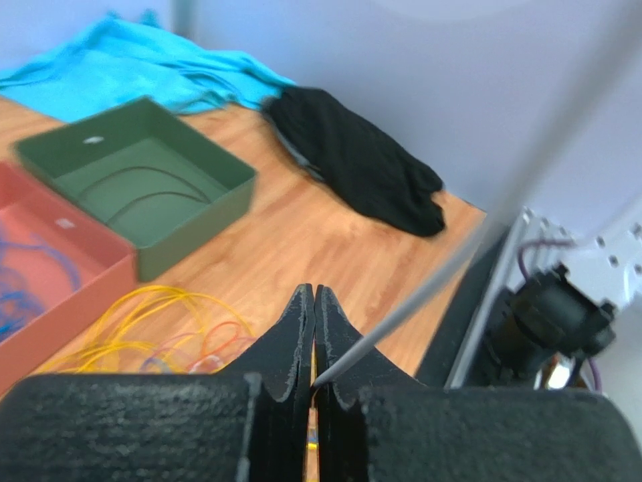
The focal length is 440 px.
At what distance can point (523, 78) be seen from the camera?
0.61 m

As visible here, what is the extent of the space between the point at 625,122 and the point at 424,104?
0.900 feet

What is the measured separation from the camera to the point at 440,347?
495 millimetres

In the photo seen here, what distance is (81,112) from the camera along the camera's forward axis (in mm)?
603

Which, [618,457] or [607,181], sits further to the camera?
[607,181]

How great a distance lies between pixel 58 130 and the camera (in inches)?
18.96

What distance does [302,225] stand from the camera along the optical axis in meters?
0.57

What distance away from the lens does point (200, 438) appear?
30 mm

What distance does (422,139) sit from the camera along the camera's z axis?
732 millimetres

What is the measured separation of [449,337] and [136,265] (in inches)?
13.96

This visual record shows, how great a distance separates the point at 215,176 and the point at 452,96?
0.38m

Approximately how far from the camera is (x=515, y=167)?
668mm

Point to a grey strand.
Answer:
(446,271)

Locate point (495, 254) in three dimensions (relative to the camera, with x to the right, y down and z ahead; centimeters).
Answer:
(25.4, 2.0, 63.1)

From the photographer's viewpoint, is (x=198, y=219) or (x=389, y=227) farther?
(x=389, y=227)

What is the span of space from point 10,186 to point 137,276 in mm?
169

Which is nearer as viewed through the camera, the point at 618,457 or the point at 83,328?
the point at 618,457

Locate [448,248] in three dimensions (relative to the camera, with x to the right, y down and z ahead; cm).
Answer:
(17.8, 1.0, 61.0)
